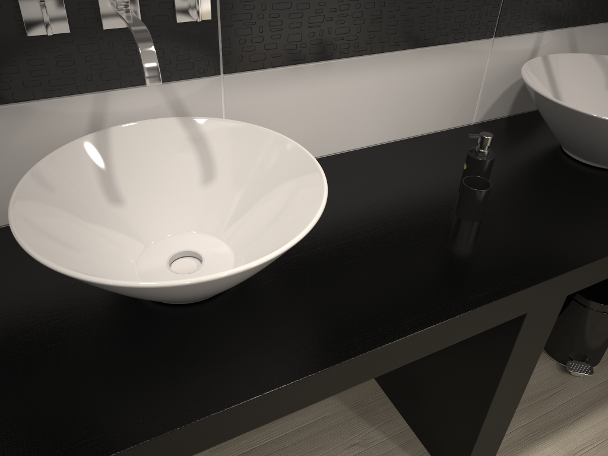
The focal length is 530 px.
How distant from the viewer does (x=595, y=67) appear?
5.55ft

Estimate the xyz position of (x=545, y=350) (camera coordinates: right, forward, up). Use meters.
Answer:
(0.93, 2.04, -0.54)

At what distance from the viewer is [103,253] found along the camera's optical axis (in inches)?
39.4

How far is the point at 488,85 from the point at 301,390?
1.20 metres

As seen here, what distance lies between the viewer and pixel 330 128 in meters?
1.47

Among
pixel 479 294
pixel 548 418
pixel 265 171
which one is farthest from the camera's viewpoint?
pixel 548 418

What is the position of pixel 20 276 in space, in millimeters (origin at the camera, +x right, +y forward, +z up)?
(-568, 1054, -132)

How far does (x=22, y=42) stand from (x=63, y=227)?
37 cm

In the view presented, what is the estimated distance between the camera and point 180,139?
118 cm

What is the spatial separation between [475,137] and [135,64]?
0.77 m

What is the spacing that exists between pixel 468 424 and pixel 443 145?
80 cm

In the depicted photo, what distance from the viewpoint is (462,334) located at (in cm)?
106

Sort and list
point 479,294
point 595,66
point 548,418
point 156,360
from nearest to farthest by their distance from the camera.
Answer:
point 156,360
point 479,294
point 595,66
point 548,418

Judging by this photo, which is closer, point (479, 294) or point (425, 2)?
point (479, 294)

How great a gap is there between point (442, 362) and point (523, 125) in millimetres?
823

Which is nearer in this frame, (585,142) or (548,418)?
(585,142)

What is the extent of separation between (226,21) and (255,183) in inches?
14.7

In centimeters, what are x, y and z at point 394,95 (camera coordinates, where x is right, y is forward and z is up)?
(26, 152, 33)

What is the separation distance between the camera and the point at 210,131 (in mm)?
1189

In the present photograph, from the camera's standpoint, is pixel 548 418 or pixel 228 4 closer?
pixel 228 4

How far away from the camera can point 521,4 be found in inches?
61.3

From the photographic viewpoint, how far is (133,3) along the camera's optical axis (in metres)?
1.06

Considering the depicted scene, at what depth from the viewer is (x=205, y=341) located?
937 mm
